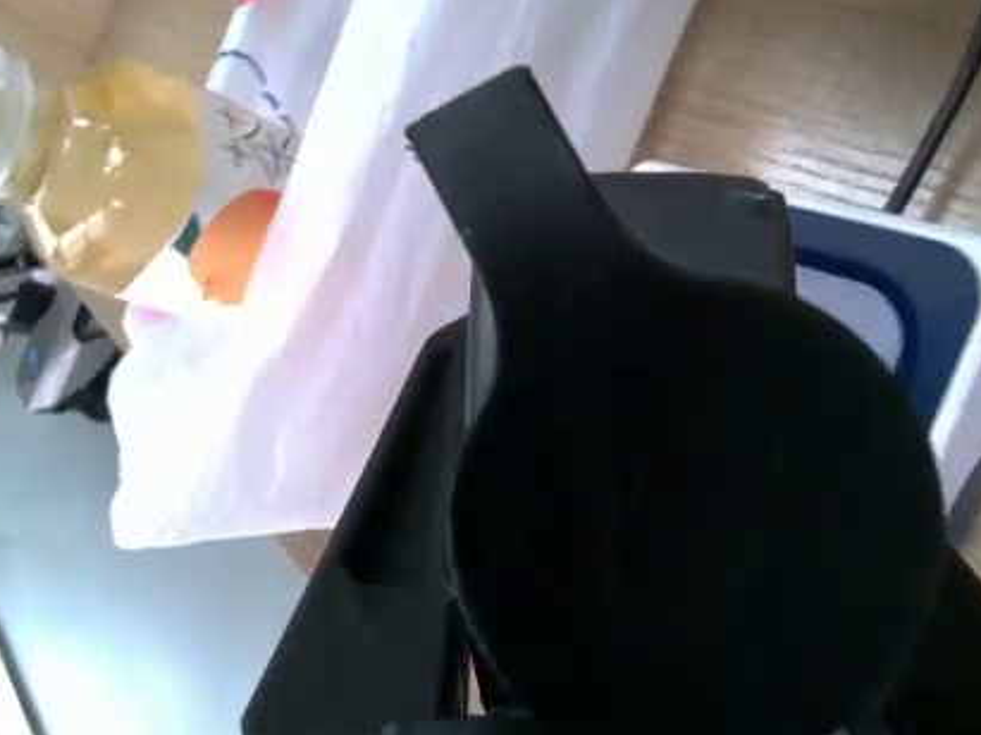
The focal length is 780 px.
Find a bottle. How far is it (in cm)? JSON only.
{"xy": [139, 168], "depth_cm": 20.5}
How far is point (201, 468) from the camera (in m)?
0.233
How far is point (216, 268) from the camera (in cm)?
22.7
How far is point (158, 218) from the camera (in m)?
0.211
